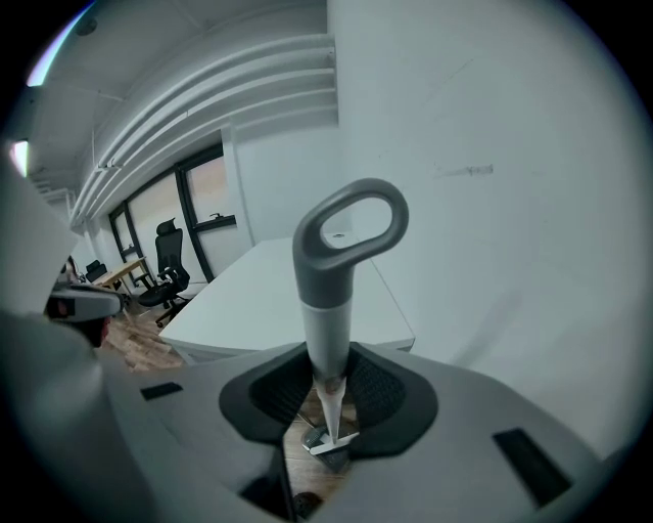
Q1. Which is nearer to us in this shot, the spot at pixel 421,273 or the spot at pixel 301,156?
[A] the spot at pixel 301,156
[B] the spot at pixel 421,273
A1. B

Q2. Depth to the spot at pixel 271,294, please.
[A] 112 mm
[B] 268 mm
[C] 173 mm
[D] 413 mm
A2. D

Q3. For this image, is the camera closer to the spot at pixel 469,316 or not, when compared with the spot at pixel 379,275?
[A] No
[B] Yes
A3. B

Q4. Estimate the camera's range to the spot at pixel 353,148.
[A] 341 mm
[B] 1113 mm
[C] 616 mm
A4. C

